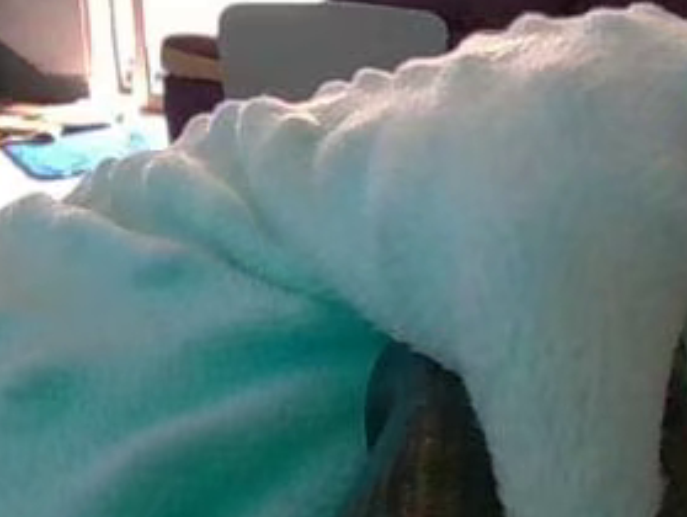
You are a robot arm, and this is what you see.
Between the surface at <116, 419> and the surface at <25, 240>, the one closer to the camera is the surface at <116, 419>.
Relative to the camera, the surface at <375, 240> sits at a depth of 3.5 inches.
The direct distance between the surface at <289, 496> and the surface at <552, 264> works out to 1.6 inches.
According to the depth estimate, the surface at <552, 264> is 2.7 inches from the camera.
